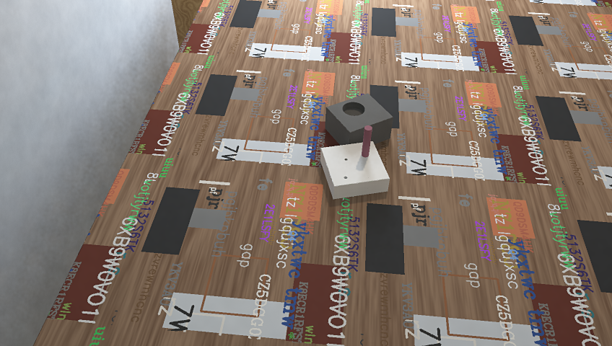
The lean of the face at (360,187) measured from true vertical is 0 degrees.
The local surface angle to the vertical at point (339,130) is 0 degrees.
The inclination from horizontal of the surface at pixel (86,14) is 90 degrees.
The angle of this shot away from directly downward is 46 degrees.
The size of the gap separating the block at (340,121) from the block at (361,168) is 0.6 centimetres.
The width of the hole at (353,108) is 3.3 centimetres.
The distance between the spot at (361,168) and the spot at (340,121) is 8.6 centimetres.
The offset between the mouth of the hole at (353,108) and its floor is 1.1 centimetres.
